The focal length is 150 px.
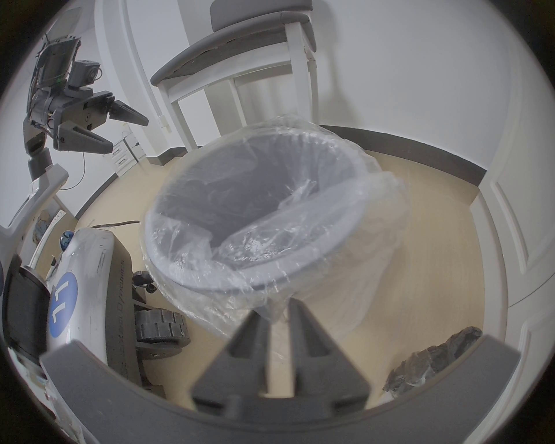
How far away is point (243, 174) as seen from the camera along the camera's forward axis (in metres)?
0.214

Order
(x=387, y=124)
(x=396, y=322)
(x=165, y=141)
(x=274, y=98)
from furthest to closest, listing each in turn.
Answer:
(x=165, y=141), (x=274, y=98), (x=387, y=124), (x=396, y=322)

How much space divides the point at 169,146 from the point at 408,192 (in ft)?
5.414

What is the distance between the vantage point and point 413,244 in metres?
0.287

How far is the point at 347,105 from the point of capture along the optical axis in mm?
501

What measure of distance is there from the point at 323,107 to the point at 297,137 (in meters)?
0.584

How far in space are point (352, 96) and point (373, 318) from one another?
29.66 inches

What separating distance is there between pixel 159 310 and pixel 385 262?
0.450 meters

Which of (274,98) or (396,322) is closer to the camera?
(396,322)

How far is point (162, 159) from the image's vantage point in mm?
1046

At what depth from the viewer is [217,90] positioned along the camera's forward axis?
51.2cm

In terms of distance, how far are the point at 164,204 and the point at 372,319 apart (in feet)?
1.211

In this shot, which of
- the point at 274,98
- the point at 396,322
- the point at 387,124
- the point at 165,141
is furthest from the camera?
the point at 165,141

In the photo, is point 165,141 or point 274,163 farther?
point 165,141

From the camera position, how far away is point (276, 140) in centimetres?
20.1

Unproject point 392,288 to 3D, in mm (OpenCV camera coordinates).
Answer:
(234, 132, 244)

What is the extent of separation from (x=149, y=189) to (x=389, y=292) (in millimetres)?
1258

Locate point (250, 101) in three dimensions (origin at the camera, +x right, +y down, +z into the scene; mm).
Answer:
(-151, -675, 685)

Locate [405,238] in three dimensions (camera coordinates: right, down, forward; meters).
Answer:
(0.320, 0.037, 0.304)

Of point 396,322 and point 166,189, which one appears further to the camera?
point 396,322

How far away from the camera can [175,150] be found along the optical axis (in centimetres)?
103.5

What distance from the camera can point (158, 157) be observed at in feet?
3.295

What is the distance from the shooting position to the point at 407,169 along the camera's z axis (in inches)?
18.47
